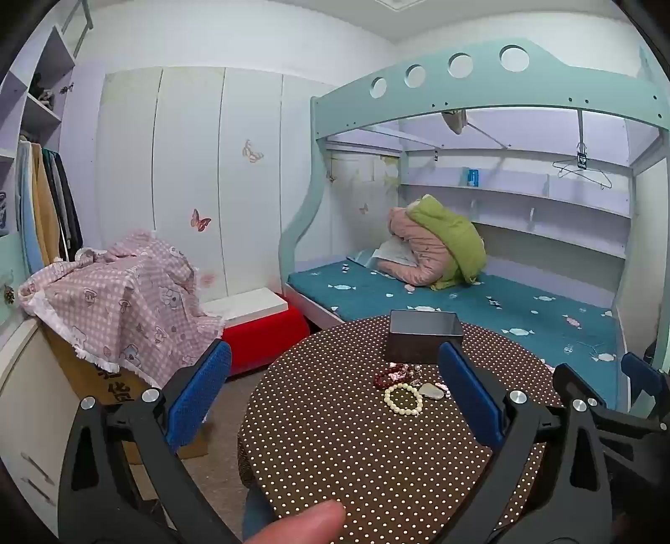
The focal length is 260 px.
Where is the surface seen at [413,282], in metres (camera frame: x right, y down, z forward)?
(0.478, 0.080, 1.519)

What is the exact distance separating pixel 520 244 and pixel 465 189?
570mm

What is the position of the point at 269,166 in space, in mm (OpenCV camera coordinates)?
(-405, -641, 1474)

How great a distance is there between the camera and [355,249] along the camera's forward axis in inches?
79.92

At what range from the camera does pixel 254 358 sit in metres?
1.319

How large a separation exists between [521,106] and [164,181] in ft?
5.461

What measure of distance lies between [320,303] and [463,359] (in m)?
1.311

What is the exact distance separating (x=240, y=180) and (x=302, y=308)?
34.04 inches

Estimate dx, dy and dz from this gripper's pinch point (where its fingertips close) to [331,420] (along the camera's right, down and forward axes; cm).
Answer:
(-0.5, 18.9, 20.5)

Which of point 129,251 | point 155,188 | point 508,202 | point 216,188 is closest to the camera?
point 129,251

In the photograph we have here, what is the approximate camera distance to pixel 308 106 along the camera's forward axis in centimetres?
149.5

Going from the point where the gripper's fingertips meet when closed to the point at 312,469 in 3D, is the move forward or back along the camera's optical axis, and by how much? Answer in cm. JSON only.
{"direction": "forward", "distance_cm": 11.8}

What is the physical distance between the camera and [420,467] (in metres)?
0.242

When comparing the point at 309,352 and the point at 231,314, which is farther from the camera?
the point at 231,314

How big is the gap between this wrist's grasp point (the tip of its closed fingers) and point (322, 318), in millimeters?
1261

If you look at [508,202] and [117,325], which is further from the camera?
[508,202]

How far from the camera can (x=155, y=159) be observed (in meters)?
1.056

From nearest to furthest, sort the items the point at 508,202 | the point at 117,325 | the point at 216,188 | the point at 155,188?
the point at 117,325
the point at 155,188
the point at 216,188
the point at 508,202

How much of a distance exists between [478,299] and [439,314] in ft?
3.337

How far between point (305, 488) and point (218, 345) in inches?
10.11

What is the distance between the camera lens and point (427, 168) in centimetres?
192.7

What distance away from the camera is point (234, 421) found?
3.358 feet

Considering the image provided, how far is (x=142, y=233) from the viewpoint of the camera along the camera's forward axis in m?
1.081

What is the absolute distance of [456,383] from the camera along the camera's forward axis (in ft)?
0.291

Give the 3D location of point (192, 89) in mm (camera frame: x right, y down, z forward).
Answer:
(-824, -1039, 1041)

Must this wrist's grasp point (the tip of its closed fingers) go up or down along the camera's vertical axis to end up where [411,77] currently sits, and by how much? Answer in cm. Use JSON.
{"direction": "up", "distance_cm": 92.3}
